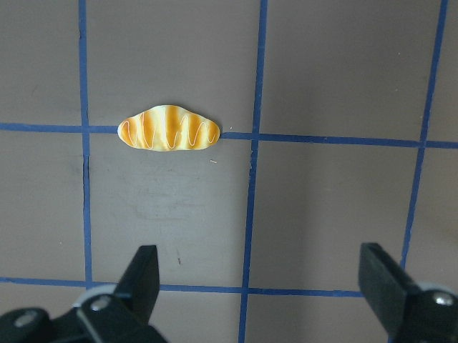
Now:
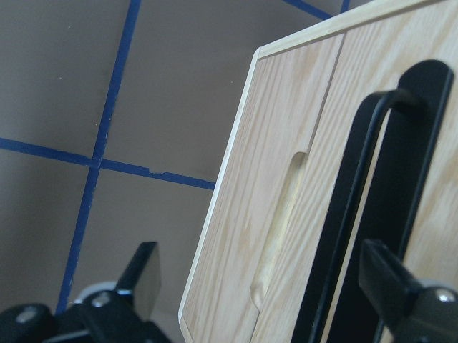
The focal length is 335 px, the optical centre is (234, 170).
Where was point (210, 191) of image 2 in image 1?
out of view
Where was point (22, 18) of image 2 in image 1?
[370, 56]
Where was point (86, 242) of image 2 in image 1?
[419, 202]
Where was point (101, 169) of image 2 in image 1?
[426, 148]
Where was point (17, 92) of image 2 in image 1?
[371, 105]
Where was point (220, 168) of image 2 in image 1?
out of view
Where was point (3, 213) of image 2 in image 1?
[367, 187]
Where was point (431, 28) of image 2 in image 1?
out of view
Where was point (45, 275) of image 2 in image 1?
[394, 227]
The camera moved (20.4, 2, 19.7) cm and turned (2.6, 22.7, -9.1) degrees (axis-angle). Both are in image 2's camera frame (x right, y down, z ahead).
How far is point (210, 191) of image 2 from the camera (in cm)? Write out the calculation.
In image 1: out of view, so can't triangulate
Estimated depth ~ 39.3 cm
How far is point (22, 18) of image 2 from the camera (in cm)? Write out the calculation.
In image 1: (370, 56)
Lens distortion: small
Without the rotation = (370, 56) rotated by (-2.6, -22.7, 9.1) degrees = (244, 92)
Shift in x = 244 - 22 = 222 px
Pixels from centre = 244 - 234 = 10 px
Depth = (focal length * move right - pixels from centre * move ahead) / shift = (335 * 20.4 - 10 * 19.7) / 222 = (6834 - 197) / 222 = 6637 / 222 = 29.9 cm
